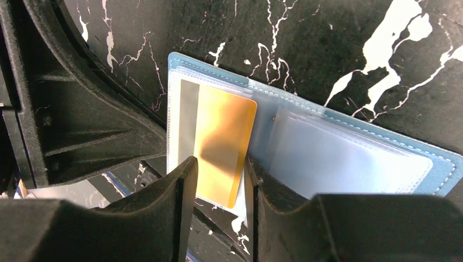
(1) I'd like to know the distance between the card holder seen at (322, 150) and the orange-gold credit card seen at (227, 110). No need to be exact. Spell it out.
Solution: Six centimetres.
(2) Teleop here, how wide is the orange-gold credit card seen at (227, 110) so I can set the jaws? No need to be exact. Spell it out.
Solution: Four centimetres.
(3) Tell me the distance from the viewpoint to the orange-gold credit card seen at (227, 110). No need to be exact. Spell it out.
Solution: Fourteen centimetres.
